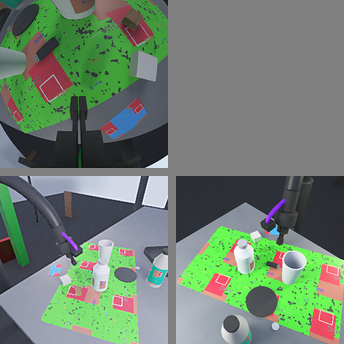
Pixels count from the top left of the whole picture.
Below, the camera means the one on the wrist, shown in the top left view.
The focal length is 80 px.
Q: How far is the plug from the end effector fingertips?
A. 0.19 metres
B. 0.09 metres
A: B
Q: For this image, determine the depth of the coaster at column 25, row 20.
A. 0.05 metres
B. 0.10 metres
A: B
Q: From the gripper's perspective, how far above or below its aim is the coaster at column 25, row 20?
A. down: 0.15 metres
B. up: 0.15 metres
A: B
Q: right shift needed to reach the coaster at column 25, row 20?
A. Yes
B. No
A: B
